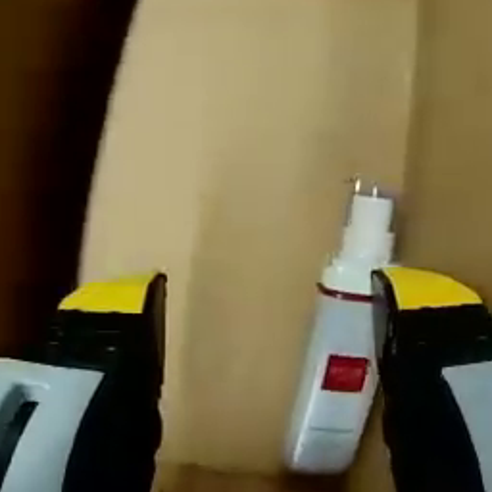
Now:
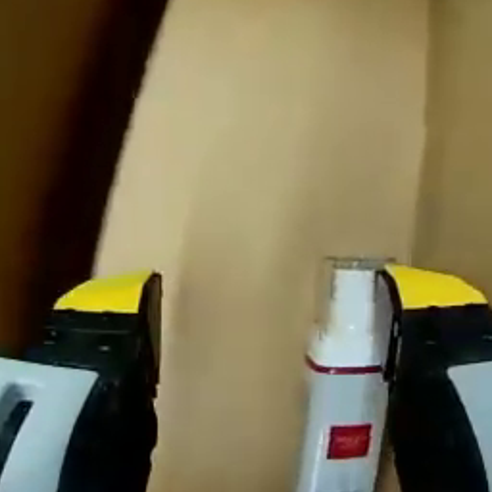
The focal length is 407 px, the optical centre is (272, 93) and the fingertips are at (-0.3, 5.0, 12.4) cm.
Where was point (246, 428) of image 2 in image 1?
[244, 366]
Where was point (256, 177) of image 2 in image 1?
[251, 109]
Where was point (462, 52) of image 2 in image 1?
out of view
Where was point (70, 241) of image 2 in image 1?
[65, 184]
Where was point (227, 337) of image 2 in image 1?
[227, 275]
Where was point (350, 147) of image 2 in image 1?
[343, 73]
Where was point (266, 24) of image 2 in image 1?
out of view
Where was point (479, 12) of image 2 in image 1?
out of view
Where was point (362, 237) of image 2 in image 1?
[360, 165]
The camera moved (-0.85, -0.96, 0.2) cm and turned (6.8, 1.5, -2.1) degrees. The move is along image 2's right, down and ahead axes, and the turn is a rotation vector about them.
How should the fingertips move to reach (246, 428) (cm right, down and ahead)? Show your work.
Match in image 1: (244, 366)
Lens distortion: noticeable, but triangulation still works here
Corrected for the turn = (244, 366) rotated by (-6.8, -1.5, 2.1) degrees = (218, 442)
Disparity in x = 218 - 246 = -28 px
Pixels from centre = 218 - 272 = -54 px
Depth = (focal length × move right - pixels from centre × move ahead) / disparity = (407 × (-0.85) - (-54) × 0.2) / (-28) = (-345.95 - (-10.8)) / (-28) = -335.15 / (-28) = 12.0 cm
Right of the camera ≈ -1.0 cm
Down from the camera ≈ 13.3 cm
From the fingertips = (right, down, depth) - fingertips = (-1.0, 13.3, 12.0) - (-0.3, 5.0, 12.4) = (-0.7, 8.3, -0.4) cm
Is that point where the fingertips would close? no
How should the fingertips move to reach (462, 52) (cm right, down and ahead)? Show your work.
Match in image 1: out of view, so can't triangulate
Depth ≈ 15.0 cm
Right of the camera ≈ 7.6 cm
Down from the camera ≈ -1.6 cm
From the fingertips = (right, down, depth) - fingertips = (7.6, -1.6, 15.0) - (-0.3, 5.0, 12.4) = (7.9, -6.6, 2.6) cm
Is that point where the fingertips would close? no
